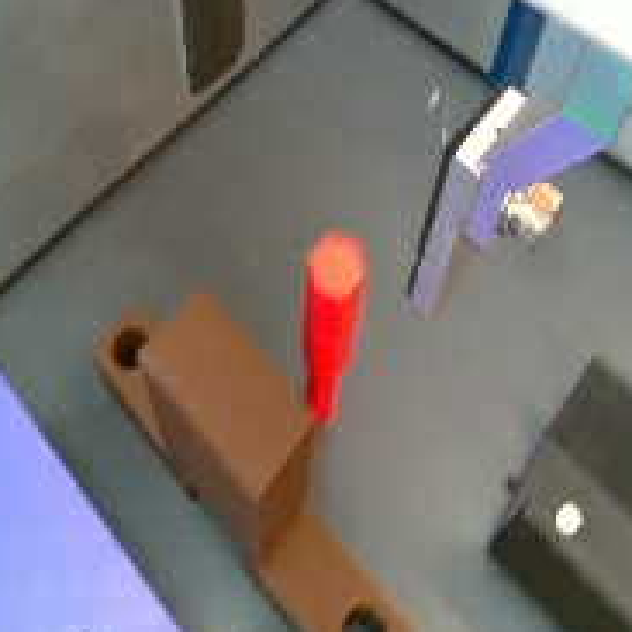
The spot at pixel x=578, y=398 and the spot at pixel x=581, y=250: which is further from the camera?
The spot at pixel x=581, y=250
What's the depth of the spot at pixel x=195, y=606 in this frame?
10 in
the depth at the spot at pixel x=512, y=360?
13 in
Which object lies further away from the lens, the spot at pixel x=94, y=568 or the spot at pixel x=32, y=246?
The spot at pixel x=32, y=246
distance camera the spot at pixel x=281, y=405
7 in
